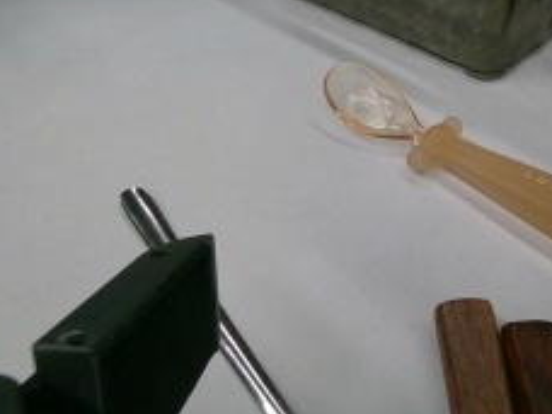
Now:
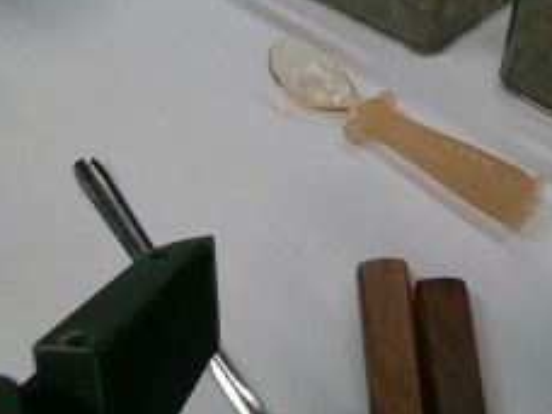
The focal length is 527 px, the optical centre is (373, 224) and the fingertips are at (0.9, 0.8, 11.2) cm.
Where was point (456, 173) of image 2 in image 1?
[536, 204]
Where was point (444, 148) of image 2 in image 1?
[522, 178]
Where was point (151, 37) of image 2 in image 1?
[197, 65]
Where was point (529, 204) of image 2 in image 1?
out of view
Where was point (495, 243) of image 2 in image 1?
out of view
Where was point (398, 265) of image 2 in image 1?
[482, 306]
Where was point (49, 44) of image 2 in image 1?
[93, 73]
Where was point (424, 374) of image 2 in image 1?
out of view
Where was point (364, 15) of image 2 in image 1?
[419, 41]
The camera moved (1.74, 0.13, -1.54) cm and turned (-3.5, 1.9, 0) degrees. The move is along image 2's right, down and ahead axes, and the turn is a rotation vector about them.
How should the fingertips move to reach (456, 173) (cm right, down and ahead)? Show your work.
In image 1: (536, 204)
Lens distortion: small
With the camera's turn undone = (536, 204) rotated by (3.5, -1.9, 0) degrees = (518, 172)
Parallax in x = 518 - 456 = 62 px
Pixels from centre = 518 - 373 = 145 px
Depth = (focal length * move right - pixels from centre * move ahead) / parallax = (527 * 1.74 - 145 * (-1.54)) / 62 = (916.98 - (-223.3)) / 62 = 1140.28 / 62 = 18.4 cm
Right of the camera = (x - centre x) * depth / focal length = (456 - 373) * 18.4 / 527 = 2.9 cm
Down from the camera = (y - centre y) * depth / focal length = (173 - 224) * 18.4 / 527 = -1.8 cm
Offset = (right, down, depth) - fingertips = (2.9, -1.8, 18.4) - (0.9, 0.8, 11.2) = (2.0, -2.6, 7.2) cm
Between the fingers? no
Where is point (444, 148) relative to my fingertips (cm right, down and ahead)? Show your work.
In image 1: (522, 178)
Lens distortion: small
With the camera's turn undone = (522, 178) rotated by (3.5, -1.9, 0) degrees = (504, 146)
Parallax in x = 504 - 444 = 60 px
Pixels from centre = 504 - 373 = 131 px
Depth = (focal length * move right - pixels from centre * move ahead) / parallax = (527 * 1.74 - 131 * (-1.54)) / 60 = (916.98 - (-201.74)) / 60 = 1118.72 / 60 = 18.6 cm
Right of the camera = (x - centre x) * depth / focal length = (444 - 373) * 18.6 / 527 = 2.5 cm
Down from the camera = (y - centre y) * depth / focal length = (148 - 224) * 18.6 / 527 = -2.7 cm
Offset = (right, down, depth) - fingertips = (2.5, -2.7, 18.6) - (0.9, 0.8, 11.2) = (1.6, -3.5, 7.4) cm
Between the fingers? no
